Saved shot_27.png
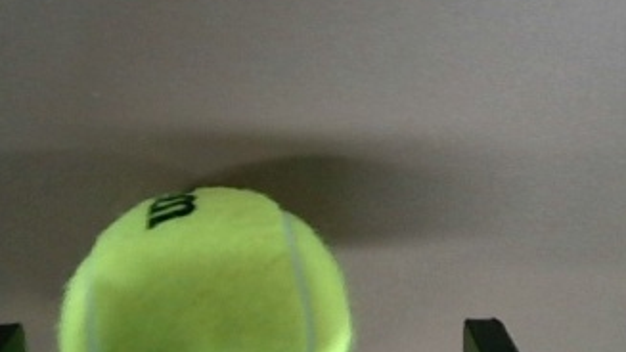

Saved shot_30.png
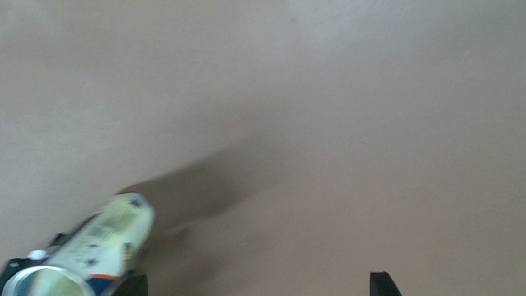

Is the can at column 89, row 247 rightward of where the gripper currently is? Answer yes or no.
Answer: no
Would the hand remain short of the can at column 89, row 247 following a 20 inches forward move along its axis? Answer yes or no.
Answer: no
